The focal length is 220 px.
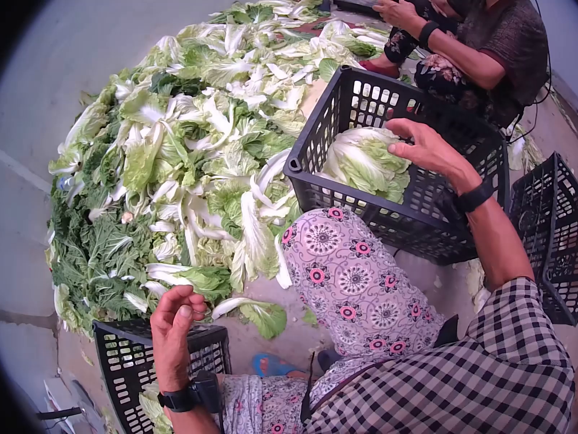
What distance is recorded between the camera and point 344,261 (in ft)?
0.854

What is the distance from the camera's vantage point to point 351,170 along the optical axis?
570 mm

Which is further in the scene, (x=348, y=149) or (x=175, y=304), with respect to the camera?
(x=348, y=149)

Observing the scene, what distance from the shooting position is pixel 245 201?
2.040 ft

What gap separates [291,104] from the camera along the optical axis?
77.2cm

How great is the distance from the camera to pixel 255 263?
0.614m

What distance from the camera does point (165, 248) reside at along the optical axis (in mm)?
581

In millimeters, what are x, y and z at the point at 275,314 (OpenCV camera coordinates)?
(-45, 282, 606)

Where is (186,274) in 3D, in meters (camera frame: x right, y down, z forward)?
(-0.305, 0.164, 0.588)

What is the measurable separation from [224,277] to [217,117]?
511 mm

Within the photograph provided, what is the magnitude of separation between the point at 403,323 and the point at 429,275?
1.352ft

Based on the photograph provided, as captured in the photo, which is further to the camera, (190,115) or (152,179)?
(190,115)

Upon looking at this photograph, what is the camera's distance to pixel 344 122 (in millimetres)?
624

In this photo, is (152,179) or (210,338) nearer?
(210,338)

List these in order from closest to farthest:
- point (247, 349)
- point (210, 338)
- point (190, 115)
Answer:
point (210, 338)
point (247, 349)
point (190, 115)

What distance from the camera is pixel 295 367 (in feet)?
1.780

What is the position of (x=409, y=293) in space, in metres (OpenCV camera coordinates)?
(0.169, 0.109, 0.268)

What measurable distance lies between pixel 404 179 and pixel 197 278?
67.9 centimetres

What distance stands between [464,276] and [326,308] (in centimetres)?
55.5

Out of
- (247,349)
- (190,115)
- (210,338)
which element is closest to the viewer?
(210,338)

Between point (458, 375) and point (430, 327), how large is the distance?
5.17 inches

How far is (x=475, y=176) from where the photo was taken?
0.714 ft

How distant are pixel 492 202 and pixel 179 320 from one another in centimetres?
44.2
